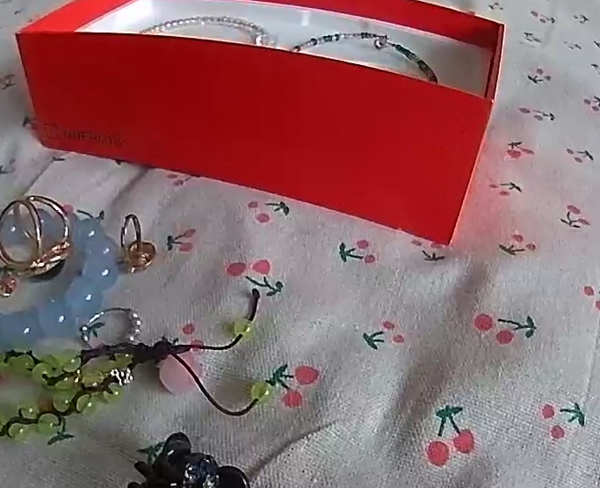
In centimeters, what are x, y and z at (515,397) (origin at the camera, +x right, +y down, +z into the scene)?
(6.0, 4.0, 13.7)

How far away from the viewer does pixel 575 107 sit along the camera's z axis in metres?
0.26

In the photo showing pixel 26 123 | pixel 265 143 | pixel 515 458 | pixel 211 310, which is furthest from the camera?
pixel 26 123

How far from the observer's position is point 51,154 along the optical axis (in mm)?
219

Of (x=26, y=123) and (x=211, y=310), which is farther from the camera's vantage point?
(x=26, y=123)

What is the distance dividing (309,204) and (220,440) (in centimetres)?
9.5

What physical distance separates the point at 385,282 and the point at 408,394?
41 millimetres

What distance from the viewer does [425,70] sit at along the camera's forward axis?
21.0 cm

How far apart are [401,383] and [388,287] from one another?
36 millimetres

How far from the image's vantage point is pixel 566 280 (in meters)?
0.17

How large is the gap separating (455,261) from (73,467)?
0.13 meters

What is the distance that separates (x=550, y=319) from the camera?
0.515ft

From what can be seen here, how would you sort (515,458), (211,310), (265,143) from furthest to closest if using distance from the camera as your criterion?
(265,143), (211,310), (515,458)

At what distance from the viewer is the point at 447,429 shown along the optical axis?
0.13 m

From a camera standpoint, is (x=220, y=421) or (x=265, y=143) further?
(x=265, y=143)

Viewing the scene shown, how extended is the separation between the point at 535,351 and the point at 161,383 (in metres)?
0.11

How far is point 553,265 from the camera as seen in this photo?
17.4 cm

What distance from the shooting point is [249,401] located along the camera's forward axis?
13.6 cm

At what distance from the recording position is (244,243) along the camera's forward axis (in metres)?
0.18

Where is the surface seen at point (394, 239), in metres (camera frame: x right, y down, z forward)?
(0.032, -0.002, 0.183)

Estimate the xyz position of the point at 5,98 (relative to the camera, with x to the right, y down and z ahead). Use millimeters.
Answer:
(-150, -85, 250)

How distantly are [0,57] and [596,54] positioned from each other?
1.275 ft

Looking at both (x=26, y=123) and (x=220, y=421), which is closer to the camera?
(x=220, y=421)
